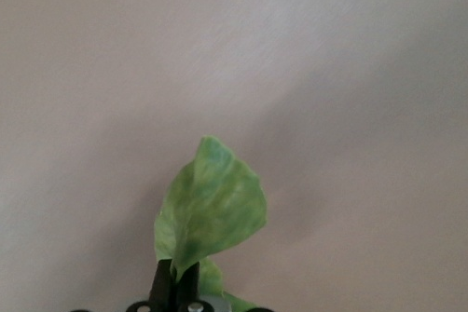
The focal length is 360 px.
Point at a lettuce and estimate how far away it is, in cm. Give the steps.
Location: (213, 206)
Endpoints: (157, 216), (256, 230)
Size in the image = sqrt((256 - 157)**2 + (230 - 216)**2) = 100 px
Real size ~ 6.3 cm
Depth = focal length * real size / size in the image = 360 * 6.3 / 100 = 22.7 cm
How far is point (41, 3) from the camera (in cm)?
24.9
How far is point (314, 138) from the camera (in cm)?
25.7
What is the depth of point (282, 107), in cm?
25.4
